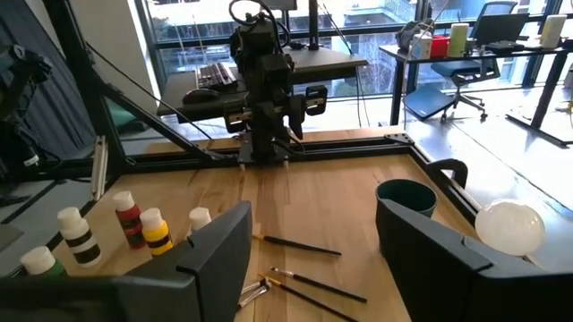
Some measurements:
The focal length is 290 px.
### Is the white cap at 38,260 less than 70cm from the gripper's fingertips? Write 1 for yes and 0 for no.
1

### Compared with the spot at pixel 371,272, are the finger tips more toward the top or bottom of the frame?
top

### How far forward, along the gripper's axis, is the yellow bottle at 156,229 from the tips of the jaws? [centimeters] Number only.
25.4

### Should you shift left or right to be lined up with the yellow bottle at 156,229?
left

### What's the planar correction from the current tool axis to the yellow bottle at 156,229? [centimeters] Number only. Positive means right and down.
[-20.5, 18.1]

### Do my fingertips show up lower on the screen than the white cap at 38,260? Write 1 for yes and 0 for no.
0

